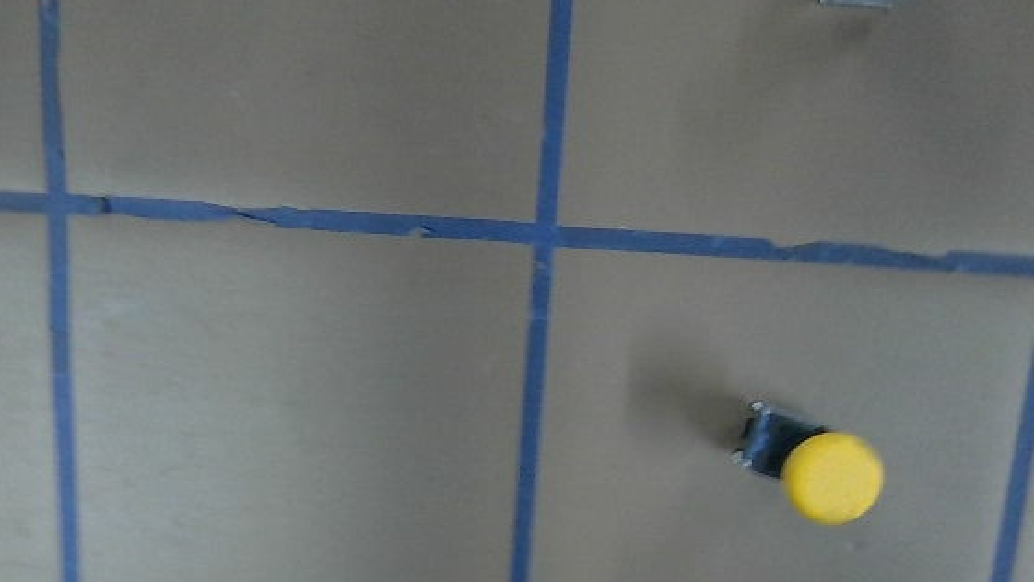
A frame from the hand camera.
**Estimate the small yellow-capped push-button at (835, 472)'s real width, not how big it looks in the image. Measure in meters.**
0.038 meters

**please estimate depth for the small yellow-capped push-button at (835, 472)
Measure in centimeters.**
I'd say 35.5 centimeters.

